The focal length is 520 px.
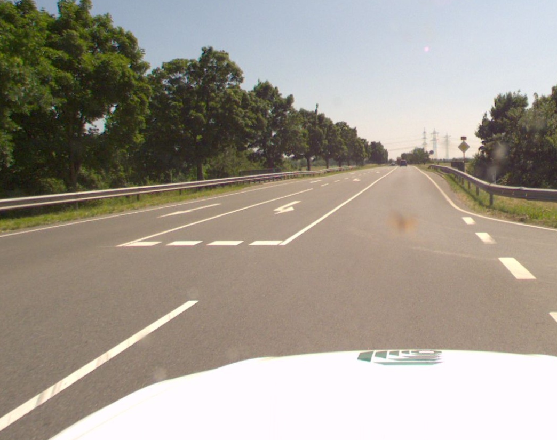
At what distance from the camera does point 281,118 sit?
171 ft

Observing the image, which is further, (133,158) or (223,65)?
(223,65)

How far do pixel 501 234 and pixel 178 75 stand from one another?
28592mm

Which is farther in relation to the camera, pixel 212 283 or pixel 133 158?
pixel 133 158

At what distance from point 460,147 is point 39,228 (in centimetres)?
2639

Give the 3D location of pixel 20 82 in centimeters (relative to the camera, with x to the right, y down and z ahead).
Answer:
(-704, -393, 1629)

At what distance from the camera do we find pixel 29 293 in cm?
711

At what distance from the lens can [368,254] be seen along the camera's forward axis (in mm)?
8529

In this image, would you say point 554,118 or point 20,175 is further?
point 554,118

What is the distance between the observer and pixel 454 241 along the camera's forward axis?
9.49 metres

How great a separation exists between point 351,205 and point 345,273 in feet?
36.4

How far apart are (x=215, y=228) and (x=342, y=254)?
4.98 m

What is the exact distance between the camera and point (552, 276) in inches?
245

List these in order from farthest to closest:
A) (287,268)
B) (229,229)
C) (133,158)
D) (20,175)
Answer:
(133,158) → (20,175) → (229,229) → (287,268)

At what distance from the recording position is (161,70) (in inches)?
1367

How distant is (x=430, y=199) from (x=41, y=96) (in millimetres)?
13107

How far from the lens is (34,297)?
6.88 metres

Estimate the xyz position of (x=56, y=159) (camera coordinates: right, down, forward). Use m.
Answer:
(-8.77, -2.63, 23.87)

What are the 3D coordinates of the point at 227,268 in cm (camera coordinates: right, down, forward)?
(-64, 67, 805)

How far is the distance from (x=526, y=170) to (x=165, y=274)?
32.3m

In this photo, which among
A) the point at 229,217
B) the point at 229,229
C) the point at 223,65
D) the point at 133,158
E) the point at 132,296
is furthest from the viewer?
the point at 223,65

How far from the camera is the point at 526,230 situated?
34.4 ft

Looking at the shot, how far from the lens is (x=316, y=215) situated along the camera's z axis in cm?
1520
